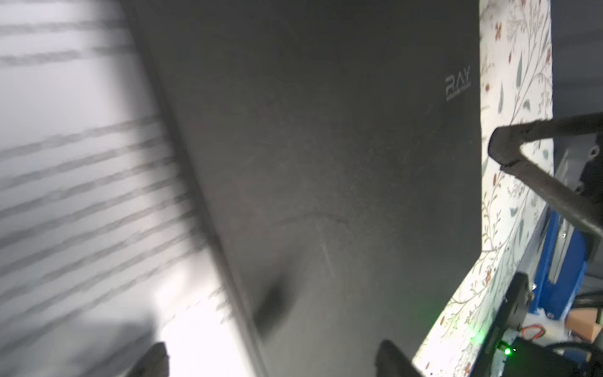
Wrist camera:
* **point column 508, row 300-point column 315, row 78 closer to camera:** Point column 315, row 78
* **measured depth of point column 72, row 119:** 7.0cm
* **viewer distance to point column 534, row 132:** 17.0cm
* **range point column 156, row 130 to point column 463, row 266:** 26.4cm
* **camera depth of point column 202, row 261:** 10.0cm
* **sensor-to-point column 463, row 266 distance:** 25.9cm
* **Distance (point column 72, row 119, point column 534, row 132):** 21.0cm
